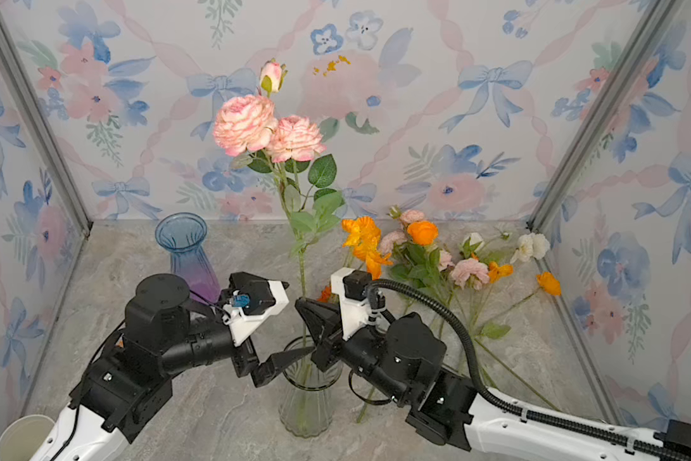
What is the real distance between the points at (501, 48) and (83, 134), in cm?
89.2
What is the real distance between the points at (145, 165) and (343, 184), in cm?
48.4
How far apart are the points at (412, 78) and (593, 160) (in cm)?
45.8
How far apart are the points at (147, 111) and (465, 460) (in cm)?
94.6
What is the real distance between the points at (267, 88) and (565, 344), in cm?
89.1
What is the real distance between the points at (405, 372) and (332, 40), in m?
0.671
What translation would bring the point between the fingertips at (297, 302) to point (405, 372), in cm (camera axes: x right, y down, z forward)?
12.5, 7.5, -14.7
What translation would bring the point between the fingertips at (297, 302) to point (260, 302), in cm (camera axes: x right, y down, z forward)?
-4.5, -1.2, -20.5
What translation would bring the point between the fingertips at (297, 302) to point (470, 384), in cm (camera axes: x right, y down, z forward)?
21.0, 9.4, -12.8
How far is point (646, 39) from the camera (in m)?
0.867
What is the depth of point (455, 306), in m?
1.062
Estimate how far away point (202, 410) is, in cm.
92.0
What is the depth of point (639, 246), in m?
0.918
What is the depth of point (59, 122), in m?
1.035
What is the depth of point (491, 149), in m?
1.103
